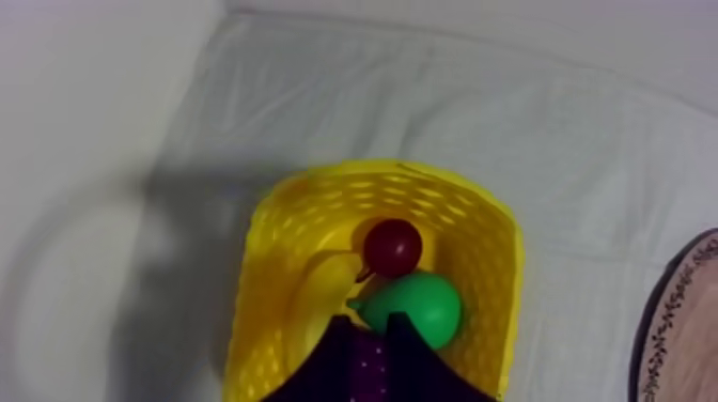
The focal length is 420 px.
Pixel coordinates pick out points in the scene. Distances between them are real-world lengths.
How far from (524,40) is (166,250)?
47.1cm

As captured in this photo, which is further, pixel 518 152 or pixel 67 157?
pixel 518 152

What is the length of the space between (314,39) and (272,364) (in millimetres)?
361

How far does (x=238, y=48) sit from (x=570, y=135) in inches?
15.98

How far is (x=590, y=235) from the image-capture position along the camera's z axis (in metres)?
0.39

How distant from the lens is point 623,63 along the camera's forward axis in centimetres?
40.8

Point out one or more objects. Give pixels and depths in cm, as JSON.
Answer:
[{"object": "yellow lattice basket", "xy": [486, 251], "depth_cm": 30.8}]

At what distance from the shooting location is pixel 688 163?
0.39m

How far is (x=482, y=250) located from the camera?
1.030 ft

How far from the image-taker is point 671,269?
0.36m

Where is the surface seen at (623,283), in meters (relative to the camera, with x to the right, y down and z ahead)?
(0.281, 0.084, 0.368)

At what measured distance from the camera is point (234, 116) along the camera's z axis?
44.7cm

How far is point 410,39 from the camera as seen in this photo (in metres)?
0.46

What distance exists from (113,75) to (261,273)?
234mm

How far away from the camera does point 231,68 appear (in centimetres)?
46.4

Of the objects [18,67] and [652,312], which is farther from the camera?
[652,312]

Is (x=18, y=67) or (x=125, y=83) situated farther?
(x=125, y=83)

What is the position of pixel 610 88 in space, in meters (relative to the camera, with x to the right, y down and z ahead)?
(0.310, -0.143, 0.426)
